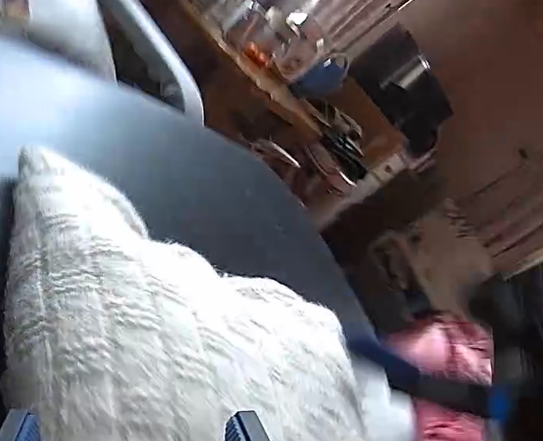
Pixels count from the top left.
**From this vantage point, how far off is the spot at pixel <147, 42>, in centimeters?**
~79.9 centimeters

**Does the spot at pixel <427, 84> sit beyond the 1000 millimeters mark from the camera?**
yes

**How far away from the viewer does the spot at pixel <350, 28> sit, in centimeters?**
~171.7 centimeters

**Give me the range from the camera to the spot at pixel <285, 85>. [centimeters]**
~164.4 centimeters

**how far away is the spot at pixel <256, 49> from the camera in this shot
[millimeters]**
~1395 millimeters

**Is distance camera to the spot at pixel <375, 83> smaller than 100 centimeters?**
no

